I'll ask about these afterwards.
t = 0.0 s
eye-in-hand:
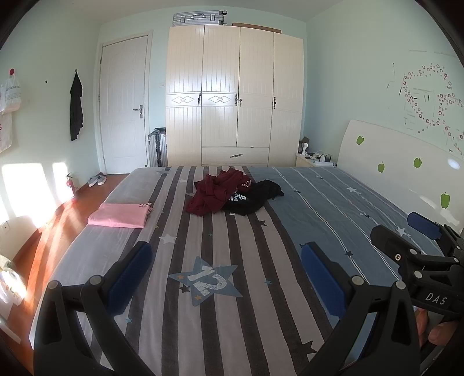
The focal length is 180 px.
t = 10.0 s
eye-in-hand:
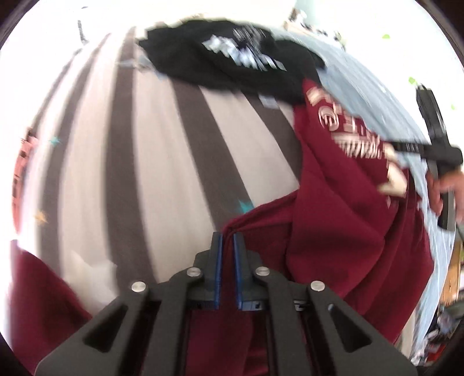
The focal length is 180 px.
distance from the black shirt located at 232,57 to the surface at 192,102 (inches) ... 5
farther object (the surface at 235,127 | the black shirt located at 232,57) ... black shirt located at 232,57
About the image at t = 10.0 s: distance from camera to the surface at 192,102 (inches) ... 9
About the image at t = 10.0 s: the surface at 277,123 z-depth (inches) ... 9
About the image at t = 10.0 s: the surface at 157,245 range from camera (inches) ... 6
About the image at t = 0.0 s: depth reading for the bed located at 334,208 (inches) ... 33
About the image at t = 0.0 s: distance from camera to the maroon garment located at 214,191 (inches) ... 34
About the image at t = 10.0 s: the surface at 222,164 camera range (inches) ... 8
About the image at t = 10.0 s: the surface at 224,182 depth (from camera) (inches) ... 7
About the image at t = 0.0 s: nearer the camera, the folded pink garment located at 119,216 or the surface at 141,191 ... folded pink garment located at 119,216
